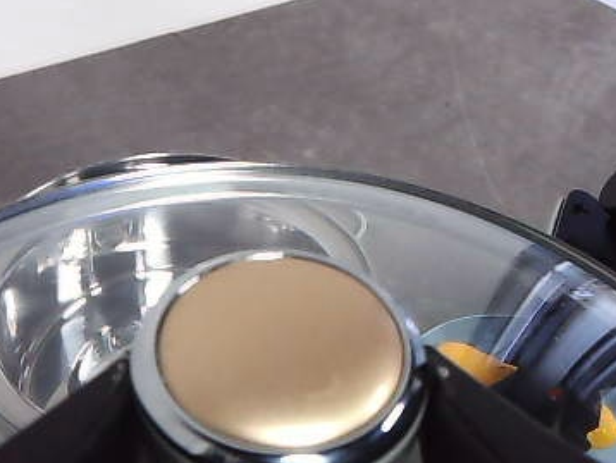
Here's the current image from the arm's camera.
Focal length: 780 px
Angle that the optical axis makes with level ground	43°
